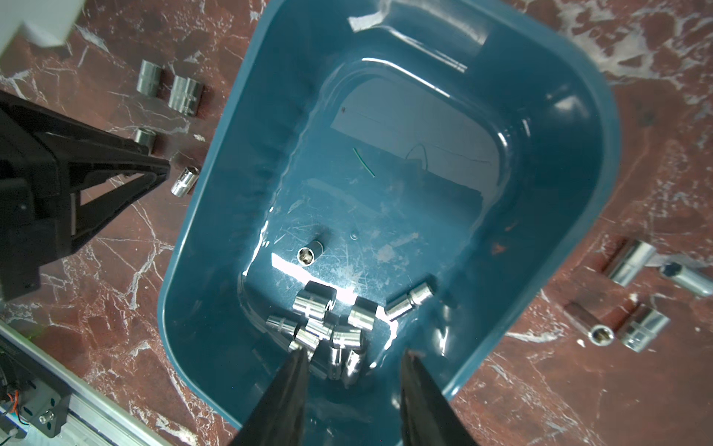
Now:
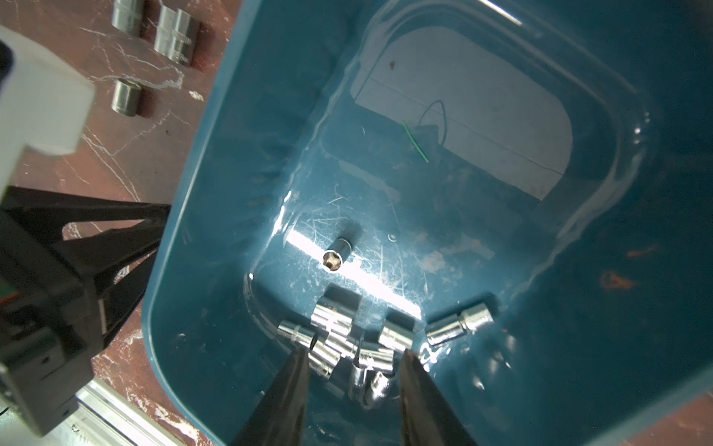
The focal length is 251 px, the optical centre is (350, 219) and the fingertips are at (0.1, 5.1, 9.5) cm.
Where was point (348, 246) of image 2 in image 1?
[320, 246]
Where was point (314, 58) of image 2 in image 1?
[287, 106]
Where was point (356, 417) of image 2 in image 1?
[339, 398]
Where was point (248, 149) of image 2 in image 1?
[241, 173]
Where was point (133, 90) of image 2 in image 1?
[149, 135]
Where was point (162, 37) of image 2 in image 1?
[174, 97]
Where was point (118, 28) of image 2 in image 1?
[140, 91]
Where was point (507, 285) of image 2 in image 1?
[442, 267]
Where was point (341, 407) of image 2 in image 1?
[325, 389]
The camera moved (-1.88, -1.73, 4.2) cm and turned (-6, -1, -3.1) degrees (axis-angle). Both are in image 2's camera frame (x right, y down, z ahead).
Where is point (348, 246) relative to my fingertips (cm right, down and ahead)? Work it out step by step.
In image 1: (320, 246)
Lens distortion: small
Without the rotation = (320, 246) rotated by (6, 1, 3.1) degrees = (324, 218)
Shift in y = 218 - 246 = -28 px
Pixels from centre = 218 - 219 = -1 px
Depth = (focal length * move down - pixels from centre * move ahead) / shift = (251 * (-1.73) - (-1) * 4.2) / (-28) = (-434.23 - (-4.2)) / (-28) = -430.03 / (-28) = 15.4 cm
Right of the camera = (x - centre x) * depth / focal length = (348 - 350) * 15.4 / 251 = -0.1 cm
Down from the camera = (y - centre y) * depth / focal length = (246 - 219) * 15.4 / 251 = 1.7 cm
From the fingertips = (right, down, depth) - fingertips = (-0.1, 1.7, 15.4) - (0.1, 5.1, 9.5) = (-0.2, -3.4, 5.9) cm
If I closed now, would that point be between the fingertips? no
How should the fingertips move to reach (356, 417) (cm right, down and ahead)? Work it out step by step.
In image 1: (339, 398)
Lens distortion: small
Without the rotation = (339, 398) rotated by (6, 1, 3.1) degrees = (336, 360)
Shift in y = 360 - 417 = -57 px
Pixels from centre = 360 - 219 = 141 px
Depth = (focal length * move down - pixels from centre * move ahead) / shift = (251 * (-1.73) - 141 * 4.2) / (-57) = (-434.23 - 592.2) / (-57) = -1026.43 / (-57) = 18.0 cm
Right of the camera: about 0.4 cm
Down from the camera: about 13.3 cm
From the fingertips = (right, down, depth) - fingertips = (0.4, 13.3, 18.0) - (0.1, 5.1, 9.5) = (0.3, 8.2, 8.5) cm
If I closed now, would that point be between the fingertips? no
